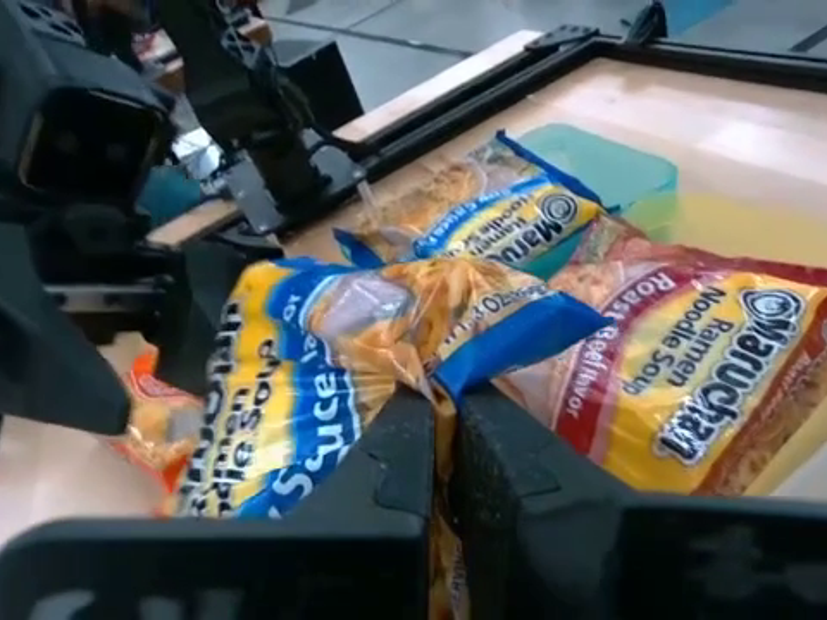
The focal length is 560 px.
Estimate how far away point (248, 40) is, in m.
0.491
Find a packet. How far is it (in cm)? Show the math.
Pixel: (683, 379)
Edge pixels: (553, 279), (796, 402)
Size in the image = sqrt((796 - 553)^2 + (402 - 279)^2) = 272 px
Real size: about 10.5 cm
Distance from the camera = focal length * real size / size in the image = 560 * 10.5 / 272 = 21.6 cm
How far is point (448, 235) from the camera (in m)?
0.337
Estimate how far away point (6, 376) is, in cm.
16.7
